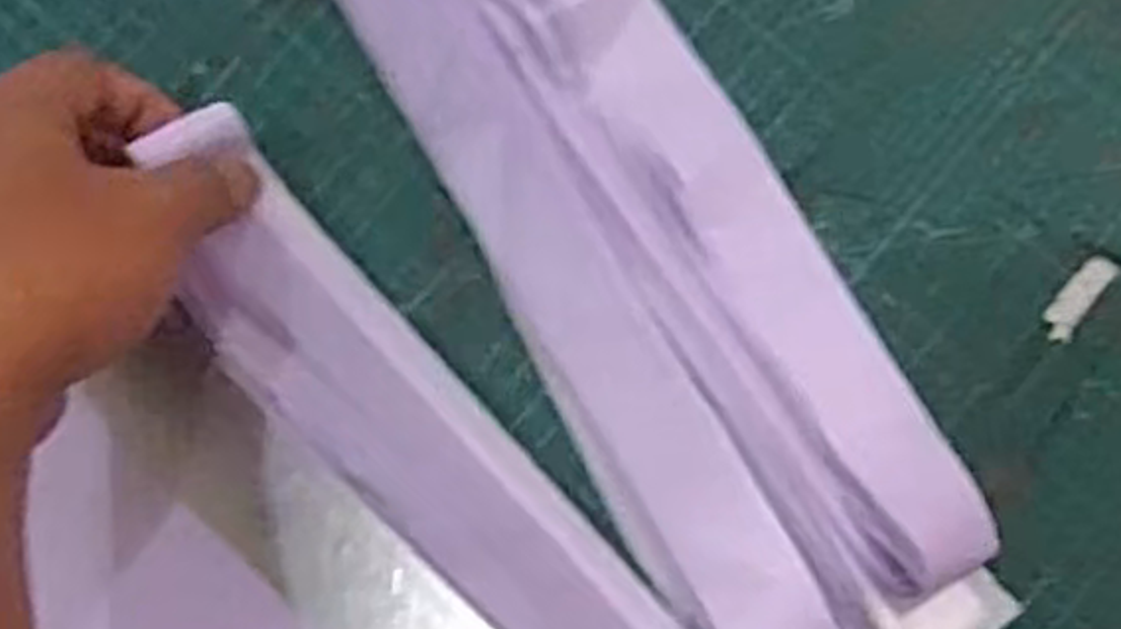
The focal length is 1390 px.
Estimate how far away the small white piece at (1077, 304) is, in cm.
43.1
